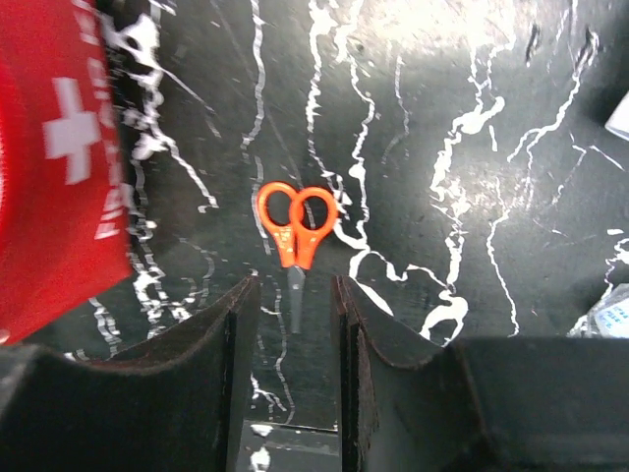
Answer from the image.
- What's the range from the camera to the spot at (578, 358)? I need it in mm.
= 33
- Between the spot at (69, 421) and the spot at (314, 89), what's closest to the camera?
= spot at (69, 421)
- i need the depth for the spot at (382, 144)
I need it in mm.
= 184
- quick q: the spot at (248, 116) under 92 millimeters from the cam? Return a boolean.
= False
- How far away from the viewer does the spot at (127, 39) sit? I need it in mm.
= 186
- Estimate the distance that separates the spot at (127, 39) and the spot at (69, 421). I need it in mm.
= 200
